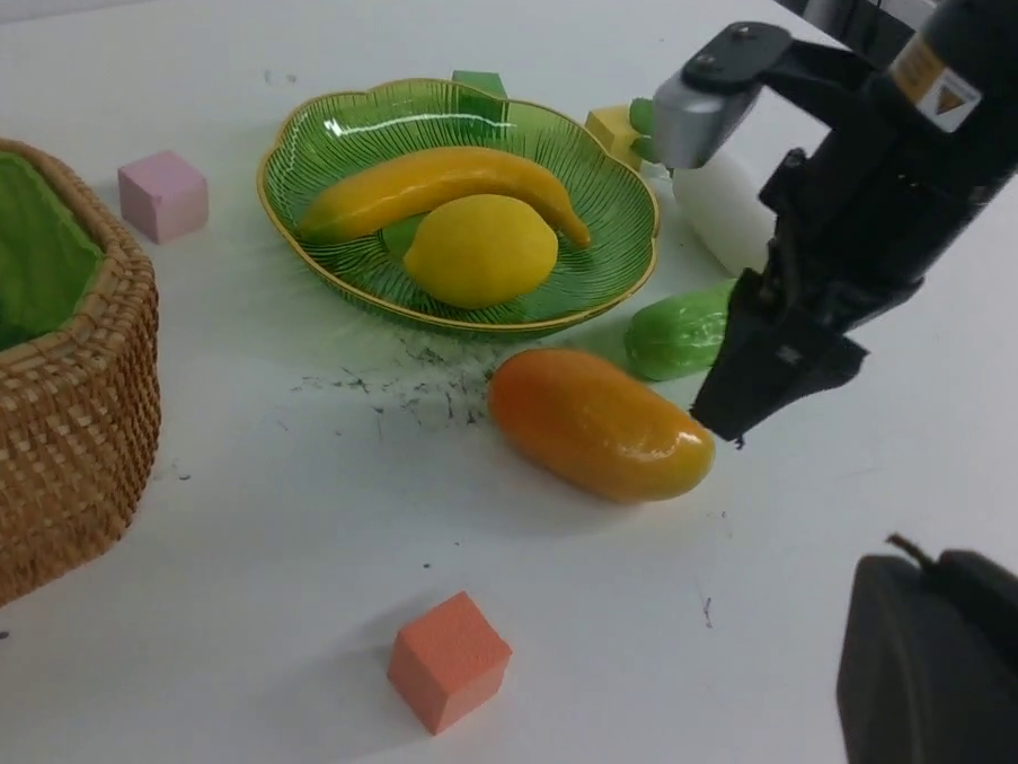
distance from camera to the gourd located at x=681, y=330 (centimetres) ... 58.4
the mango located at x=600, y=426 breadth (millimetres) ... 61
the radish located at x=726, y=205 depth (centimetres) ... 67.0
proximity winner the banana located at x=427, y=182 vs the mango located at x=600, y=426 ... mango
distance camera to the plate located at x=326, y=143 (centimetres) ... 66.2
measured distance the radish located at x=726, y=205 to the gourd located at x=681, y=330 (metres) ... 0.128
